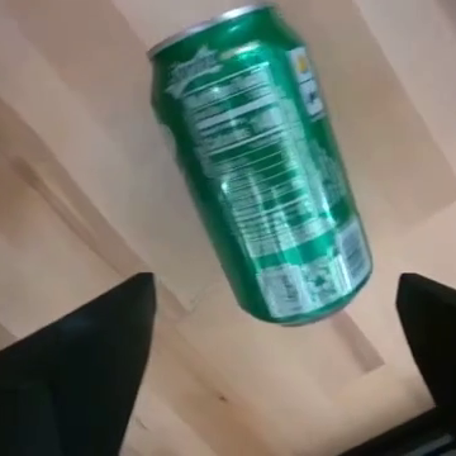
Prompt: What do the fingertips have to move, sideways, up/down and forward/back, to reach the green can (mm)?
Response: 14 millimetres left, then 45 millimetres up, then 51 millimetres forward

